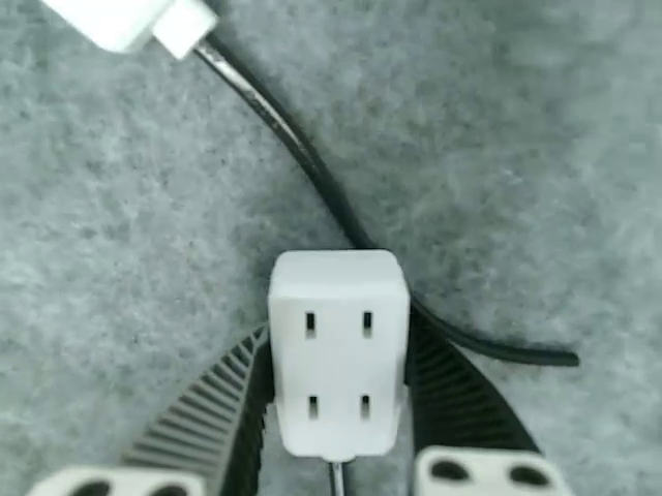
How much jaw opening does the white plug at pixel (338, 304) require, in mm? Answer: 29 mm
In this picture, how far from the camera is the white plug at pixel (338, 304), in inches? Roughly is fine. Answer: 4 in
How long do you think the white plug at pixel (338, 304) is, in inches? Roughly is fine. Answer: 2 in
